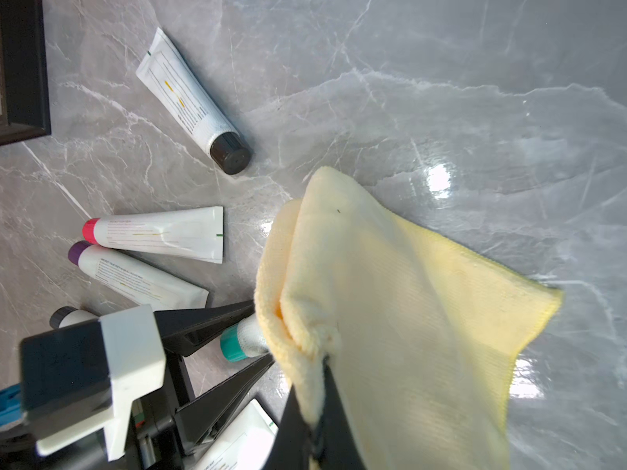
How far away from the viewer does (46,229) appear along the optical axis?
357 millimetres

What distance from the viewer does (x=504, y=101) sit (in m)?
0.17

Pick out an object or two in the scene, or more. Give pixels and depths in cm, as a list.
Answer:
- pink-cap tube [161,233]: 25.4 cm
- black-cap tube [186,106]: 22.4 cm

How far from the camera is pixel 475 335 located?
0.572 feet

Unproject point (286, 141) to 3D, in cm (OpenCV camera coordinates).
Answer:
(-2.3, -7.4, 22.2)

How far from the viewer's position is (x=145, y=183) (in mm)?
284

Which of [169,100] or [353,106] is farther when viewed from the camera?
[169,100]

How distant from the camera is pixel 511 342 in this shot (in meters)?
0.17

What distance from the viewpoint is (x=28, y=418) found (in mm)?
98

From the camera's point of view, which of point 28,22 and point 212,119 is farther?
point 28,22

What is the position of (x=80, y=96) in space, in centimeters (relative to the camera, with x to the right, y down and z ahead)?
(-27.9, -15.5, 31.2)

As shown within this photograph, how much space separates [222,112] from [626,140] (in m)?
0.28

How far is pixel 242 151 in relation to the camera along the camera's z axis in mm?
214

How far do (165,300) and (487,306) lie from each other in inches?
10.98

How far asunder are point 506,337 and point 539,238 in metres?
0.06

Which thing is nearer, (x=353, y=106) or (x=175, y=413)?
(x=175, y=413)

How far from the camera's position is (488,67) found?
16.7 cm

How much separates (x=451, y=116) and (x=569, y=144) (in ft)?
0.22
